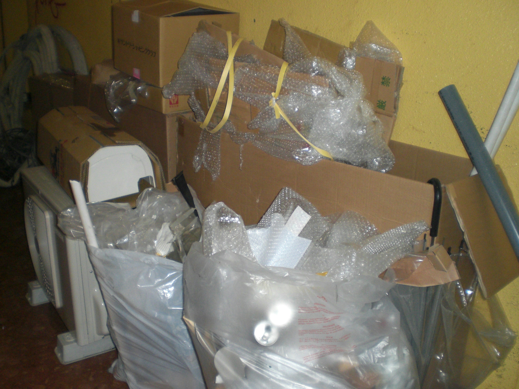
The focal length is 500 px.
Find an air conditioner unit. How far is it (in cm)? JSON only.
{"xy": [62, 270], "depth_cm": 165.3}
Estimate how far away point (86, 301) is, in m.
1.634
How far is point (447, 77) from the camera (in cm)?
145.5
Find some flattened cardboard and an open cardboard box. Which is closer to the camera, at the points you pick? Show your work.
Flattened cardboard: at (303, 180), depth ≈ 142.2 cm
Open cardboard box: at (95, 152), depth ≈ 160.5 cm
Depths: 142.2 < 160.5
Closer to the camera: flattened cardboard
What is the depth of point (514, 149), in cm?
138.5
